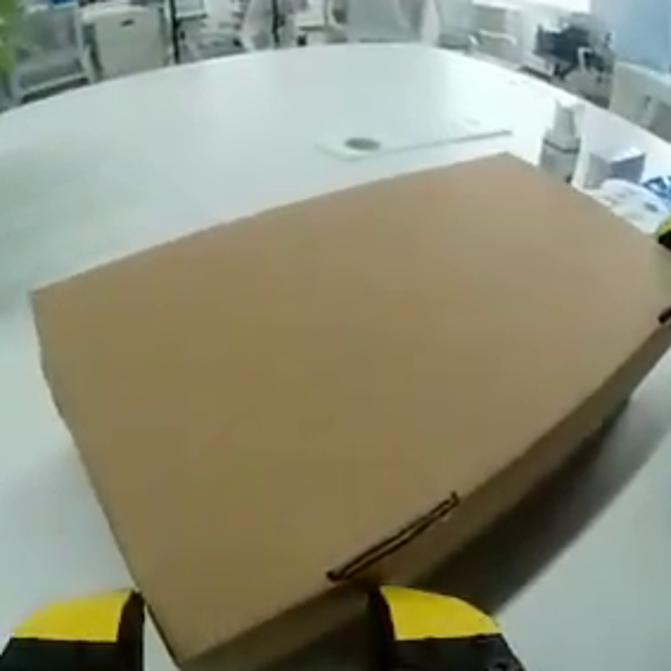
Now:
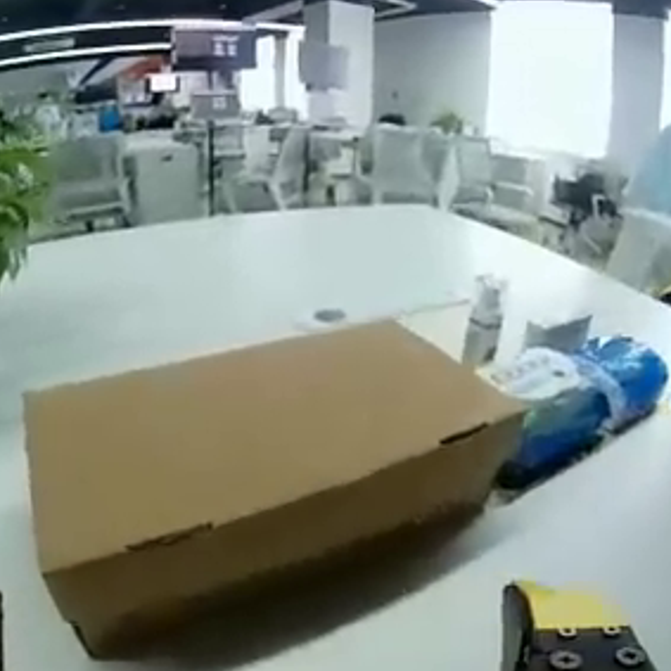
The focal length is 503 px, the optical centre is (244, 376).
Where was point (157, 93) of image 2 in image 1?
out of view
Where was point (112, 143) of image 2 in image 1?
[68, 13]
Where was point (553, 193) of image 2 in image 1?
[536, 43]
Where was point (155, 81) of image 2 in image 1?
out of view
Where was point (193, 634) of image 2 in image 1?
hidden
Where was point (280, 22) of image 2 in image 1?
out of view
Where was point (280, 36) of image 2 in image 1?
out of view
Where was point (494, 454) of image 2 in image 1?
hidden
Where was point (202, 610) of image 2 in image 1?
hidden
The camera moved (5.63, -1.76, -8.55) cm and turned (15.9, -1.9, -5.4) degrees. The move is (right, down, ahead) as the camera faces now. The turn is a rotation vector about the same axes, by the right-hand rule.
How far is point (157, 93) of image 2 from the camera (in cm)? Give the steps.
Match in image 1: out of view, so can't triangulate
Depth by eye: about 554.1 cm
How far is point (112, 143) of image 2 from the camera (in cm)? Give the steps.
Match in image 1: (68, 13)
Lens distortion: too large to triangulate
Depth by eye: about 282.0 cm
